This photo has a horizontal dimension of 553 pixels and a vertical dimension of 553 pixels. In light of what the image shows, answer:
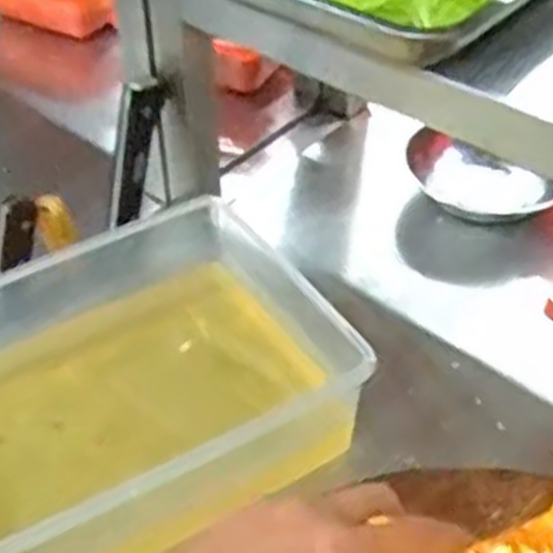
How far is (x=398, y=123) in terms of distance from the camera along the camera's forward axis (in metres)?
1.083

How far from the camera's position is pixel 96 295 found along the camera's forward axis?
0.790 m

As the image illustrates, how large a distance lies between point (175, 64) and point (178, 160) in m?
0.107

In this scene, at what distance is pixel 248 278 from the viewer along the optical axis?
84.6cm

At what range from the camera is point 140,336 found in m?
0.820

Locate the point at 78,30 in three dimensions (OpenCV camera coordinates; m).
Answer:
(-0.253, -0.313, 1.195)

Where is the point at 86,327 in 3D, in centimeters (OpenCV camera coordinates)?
(-16.1, 4.4, 79.6)

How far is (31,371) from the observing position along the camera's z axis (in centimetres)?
75.3

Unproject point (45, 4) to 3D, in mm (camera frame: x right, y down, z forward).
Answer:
(-279, -328, 1132)

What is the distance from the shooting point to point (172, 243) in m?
0.808

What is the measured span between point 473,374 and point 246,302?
0.205m

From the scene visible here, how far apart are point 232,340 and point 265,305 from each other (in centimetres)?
4.4

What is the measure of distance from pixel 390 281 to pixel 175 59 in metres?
0.415

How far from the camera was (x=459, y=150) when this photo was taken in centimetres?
97.0

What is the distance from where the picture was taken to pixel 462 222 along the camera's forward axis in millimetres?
936

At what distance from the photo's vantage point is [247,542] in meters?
0.369

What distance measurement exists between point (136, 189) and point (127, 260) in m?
0.143
